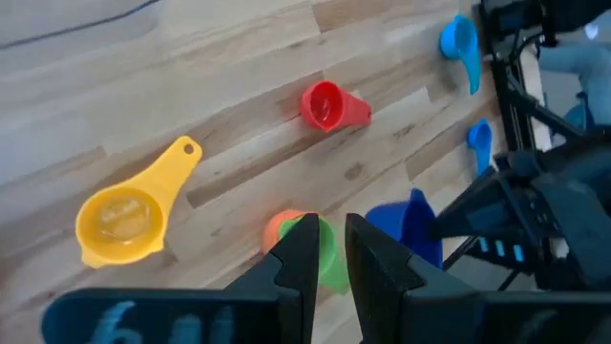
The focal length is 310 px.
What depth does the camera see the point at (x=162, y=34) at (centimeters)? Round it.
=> Depth: 32cm.
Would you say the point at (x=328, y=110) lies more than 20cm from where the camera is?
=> Yes.
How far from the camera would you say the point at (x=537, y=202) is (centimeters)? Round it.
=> It's 21cm away.
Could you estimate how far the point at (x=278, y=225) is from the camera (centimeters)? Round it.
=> Somewhere near 37cm.
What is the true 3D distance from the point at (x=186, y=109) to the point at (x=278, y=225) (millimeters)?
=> About 169mm apart.
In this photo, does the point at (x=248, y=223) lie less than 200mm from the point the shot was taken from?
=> No.
